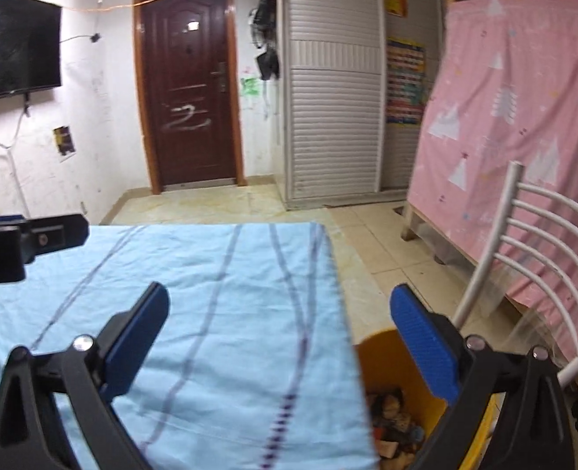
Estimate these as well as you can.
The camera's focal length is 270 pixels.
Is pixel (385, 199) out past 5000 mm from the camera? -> no
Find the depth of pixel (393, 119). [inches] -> Depth: 73.0 in.
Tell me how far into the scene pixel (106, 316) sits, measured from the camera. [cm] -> 21.2 cm or so.
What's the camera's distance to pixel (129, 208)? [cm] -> About 211.0 cm.
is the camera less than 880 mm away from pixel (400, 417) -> yes
